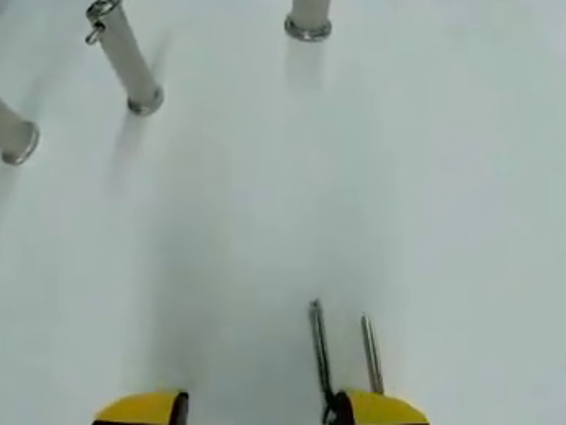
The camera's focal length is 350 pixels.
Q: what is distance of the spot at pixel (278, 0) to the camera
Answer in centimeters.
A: Around 18.8cm.
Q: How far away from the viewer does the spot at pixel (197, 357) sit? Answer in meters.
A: That's 0.120m.
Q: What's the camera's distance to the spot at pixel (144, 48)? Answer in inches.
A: It's 6.7in away.
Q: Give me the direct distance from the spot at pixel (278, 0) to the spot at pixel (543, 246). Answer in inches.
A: It's about 8.1in.
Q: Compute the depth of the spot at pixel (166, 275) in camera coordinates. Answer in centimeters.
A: Close to 13.0cm.
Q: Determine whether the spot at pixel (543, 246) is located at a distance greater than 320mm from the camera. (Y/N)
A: N.
